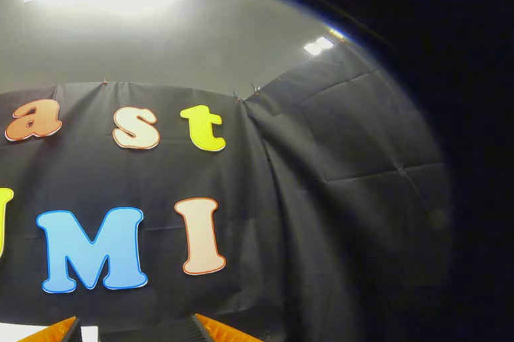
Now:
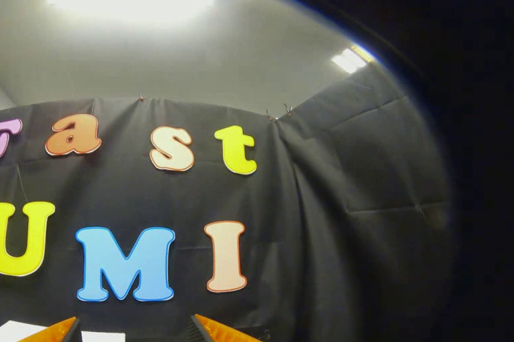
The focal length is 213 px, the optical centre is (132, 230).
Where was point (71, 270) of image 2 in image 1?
[34, 259]
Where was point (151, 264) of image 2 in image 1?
[120, 247]
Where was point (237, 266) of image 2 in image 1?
[214, 245]
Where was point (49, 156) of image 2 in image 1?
[8, 142]
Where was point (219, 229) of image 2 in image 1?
[191, 207]
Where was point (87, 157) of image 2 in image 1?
[47, 139]
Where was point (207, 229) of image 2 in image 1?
[178, 207]
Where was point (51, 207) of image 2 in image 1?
[10, 193]
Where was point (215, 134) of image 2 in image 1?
[181, 113]
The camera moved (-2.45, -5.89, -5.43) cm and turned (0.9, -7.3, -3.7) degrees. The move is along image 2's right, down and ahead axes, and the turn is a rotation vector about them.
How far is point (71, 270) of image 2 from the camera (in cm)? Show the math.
Same point in image 1: (34, 259)
Lens distortion: too large to triangulate
Estimated depth ≈ 70.6 cm
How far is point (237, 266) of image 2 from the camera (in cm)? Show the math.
Same point in image 1: (214, 245)
Lens distortion: too large to triangulate
Estimated depth ≈ 72.4 cm
